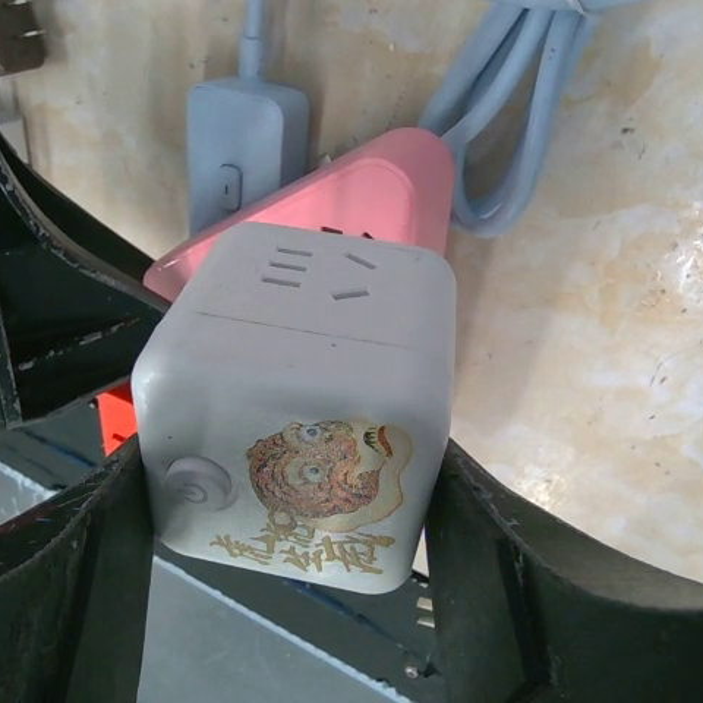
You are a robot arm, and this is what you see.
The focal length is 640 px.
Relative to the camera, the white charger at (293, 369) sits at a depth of 10.6cm.
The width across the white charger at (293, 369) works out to 5.4cm.
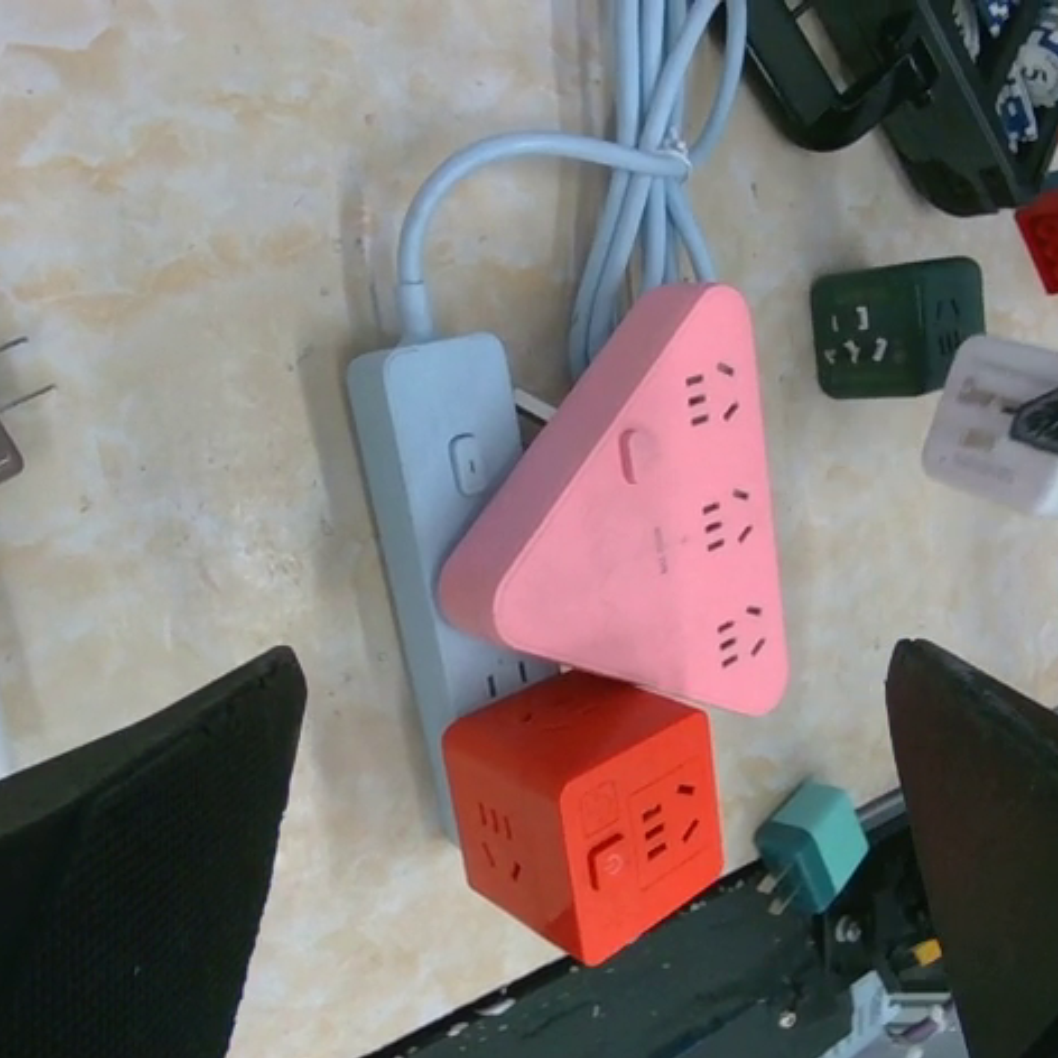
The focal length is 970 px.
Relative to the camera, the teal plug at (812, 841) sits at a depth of 43.5cm.
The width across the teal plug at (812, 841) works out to 5.5cm.
